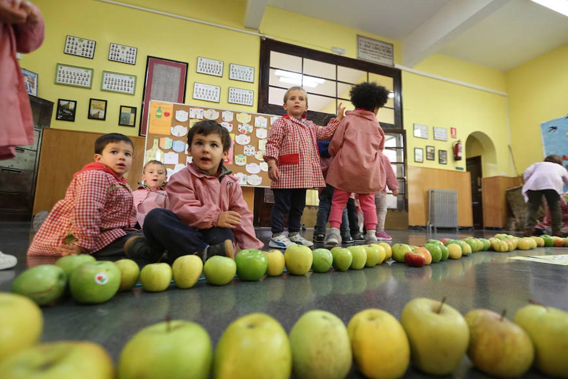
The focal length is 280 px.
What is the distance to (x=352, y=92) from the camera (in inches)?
109

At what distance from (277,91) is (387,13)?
2869 mm

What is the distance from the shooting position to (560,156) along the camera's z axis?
6.38 m

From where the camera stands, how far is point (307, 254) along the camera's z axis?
1306 mm

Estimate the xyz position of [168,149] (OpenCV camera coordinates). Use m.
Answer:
(-1.84, -0.63, 4.40)

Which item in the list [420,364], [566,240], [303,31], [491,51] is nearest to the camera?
[420,364]

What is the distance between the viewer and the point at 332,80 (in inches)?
244

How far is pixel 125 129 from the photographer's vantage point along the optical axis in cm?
472

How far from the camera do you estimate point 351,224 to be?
11.0 ft

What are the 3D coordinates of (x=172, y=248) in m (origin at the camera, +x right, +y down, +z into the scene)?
(-0.59, 0.31, 1.45)

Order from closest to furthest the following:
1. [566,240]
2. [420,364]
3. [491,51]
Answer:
[420,364]
[566,240]
[491,51]

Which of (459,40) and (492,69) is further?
(492,69)

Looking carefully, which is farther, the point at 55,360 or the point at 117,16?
the point at 117,16

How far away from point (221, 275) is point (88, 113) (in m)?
4.84

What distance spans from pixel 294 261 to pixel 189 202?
68cm

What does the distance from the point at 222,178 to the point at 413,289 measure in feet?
3.98

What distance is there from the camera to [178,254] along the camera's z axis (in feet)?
4.80

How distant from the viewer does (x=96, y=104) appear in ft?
15.1

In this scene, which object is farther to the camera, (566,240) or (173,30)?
(173,30)

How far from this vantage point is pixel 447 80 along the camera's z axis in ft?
24.0

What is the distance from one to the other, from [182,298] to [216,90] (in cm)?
489

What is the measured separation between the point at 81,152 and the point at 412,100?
7.07 meters

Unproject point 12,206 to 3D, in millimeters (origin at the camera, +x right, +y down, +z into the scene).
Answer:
(-3879, 247, 3926)
